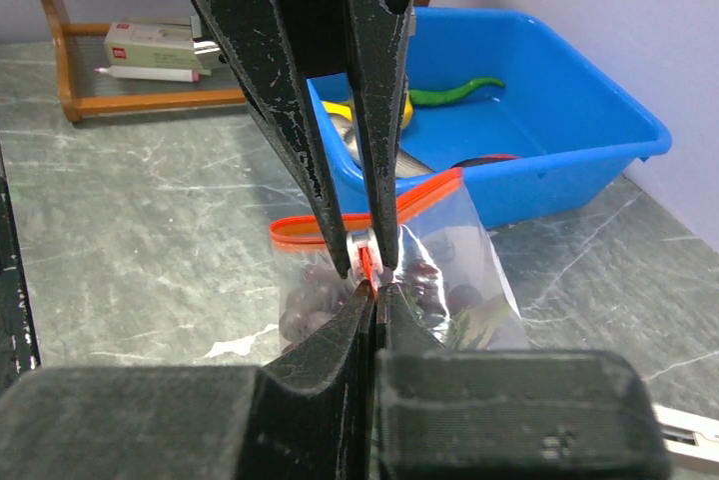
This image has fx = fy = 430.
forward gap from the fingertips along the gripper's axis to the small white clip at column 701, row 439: 2.1 cm
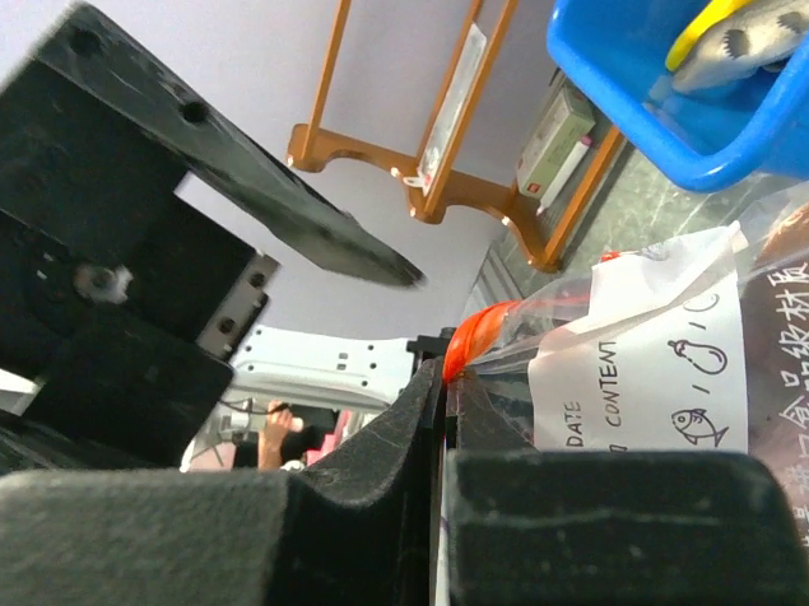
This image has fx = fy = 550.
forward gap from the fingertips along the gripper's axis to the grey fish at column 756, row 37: 27.7 cm
